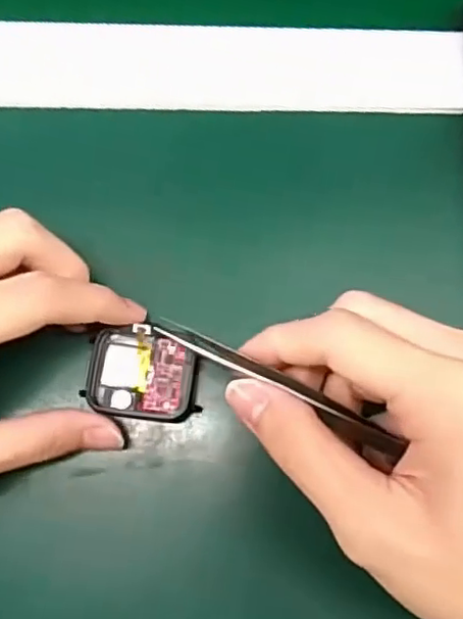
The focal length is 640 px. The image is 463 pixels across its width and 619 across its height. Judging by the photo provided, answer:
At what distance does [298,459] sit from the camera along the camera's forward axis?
209 mm

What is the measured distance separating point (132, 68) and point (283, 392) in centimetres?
17.2

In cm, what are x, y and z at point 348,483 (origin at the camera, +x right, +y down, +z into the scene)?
(3.8, 5.7, 20.3)

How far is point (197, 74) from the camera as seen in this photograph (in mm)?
303

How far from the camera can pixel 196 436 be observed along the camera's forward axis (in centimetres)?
27.2

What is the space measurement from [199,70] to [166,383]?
14.4cm

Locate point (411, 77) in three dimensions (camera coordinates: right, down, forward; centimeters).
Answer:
(8.7, -11.0, 30.7)

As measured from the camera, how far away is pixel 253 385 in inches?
8.83

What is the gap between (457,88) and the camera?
301mm

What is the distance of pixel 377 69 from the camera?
31.0cm

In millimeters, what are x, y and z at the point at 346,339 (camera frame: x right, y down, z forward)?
(38, 10, 205)

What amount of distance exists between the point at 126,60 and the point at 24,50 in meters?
0.044

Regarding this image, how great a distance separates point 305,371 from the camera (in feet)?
0.783

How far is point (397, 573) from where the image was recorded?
0.637ft

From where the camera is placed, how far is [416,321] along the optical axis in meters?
0.213
